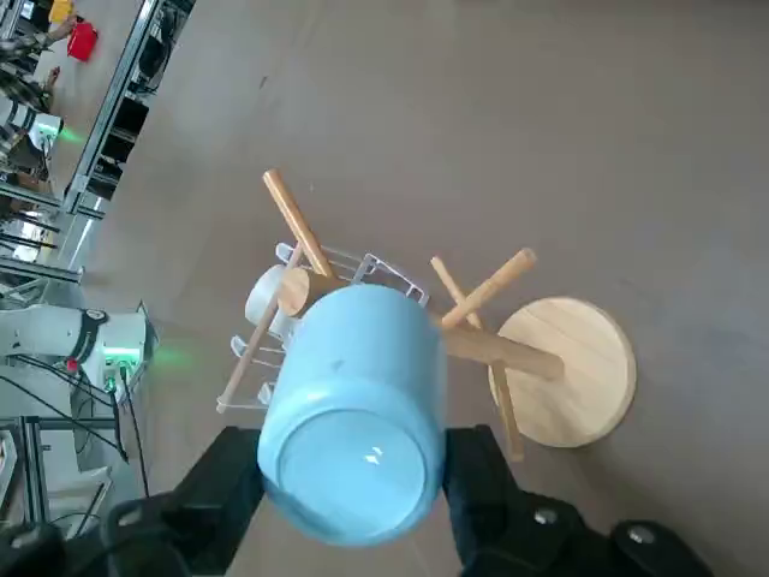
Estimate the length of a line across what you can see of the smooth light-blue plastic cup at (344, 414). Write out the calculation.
True span ≈ 4.7 cm
Endpoints: (266, 412), (443, 417)
Span in pixels = √((443 − 266)² + (417 − 412)²) = 177 px
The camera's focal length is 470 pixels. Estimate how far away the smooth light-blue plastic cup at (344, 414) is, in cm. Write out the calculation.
Depth = focal length × true span / span in pixels = 470 × 4.7 / 177 = 12.5 cm
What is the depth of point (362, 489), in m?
0.122
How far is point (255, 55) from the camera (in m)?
1.103
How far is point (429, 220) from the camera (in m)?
0.635
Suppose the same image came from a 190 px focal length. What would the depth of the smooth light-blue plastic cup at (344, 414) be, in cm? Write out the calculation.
Depth = focal length × true span / span in pixels = 190 × 4.7 / 177 = 5.0 cm
